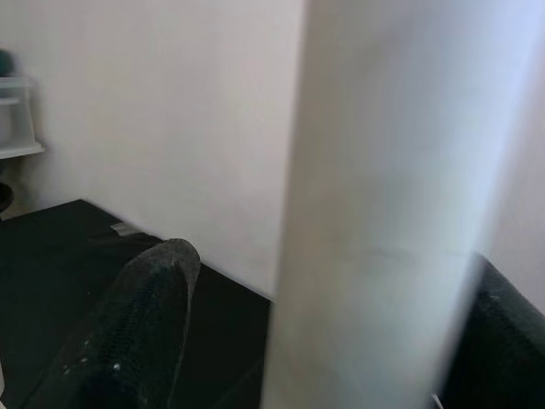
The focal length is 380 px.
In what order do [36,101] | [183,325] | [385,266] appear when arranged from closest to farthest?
[385,266] < [183,325] < [36,101]

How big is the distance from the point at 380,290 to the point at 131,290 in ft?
0.150

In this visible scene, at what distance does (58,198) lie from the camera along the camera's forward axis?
82.5 cm

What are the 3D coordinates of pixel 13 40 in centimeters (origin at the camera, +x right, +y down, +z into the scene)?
(-55.0, -34.7, 77.0)

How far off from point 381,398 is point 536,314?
31 millimetres

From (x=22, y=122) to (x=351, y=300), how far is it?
0.941 m

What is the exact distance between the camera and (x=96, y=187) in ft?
2.449

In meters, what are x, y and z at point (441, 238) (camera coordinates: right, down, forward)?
(0.029, 0.006, 0.063)

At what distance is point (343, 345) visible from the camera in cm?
6.6

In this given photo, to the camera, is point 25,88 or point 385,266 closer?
point 385,266

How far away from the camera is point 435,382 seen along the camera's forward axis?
68mm

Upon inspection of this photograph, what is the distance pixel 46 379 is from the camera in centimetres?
5.7

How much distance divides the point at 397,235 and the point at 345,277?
0.037 ft

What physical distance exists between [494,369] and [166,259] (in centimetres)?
6.6

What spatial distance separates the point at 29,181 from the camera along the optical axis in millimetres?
862

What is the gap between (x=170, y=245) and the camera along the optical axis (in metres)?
0.091

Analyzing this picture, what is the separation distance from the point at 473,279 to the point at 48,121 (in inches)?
35.07

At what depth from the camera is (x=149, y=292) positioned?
0.232 ft

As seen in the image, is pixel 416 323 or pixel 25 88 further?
pixel 25 88

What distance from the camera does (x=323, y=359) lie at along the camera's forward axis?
0.223 feet

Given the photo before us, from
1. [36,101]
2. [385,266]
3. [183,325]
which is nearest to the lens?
[385,266]

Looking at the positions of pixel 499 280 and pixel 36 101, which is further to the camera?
pixel 36 101

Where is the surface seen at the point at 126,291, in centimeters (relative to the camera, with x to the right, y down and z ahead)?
(-2.8, 1.7, 7.0)
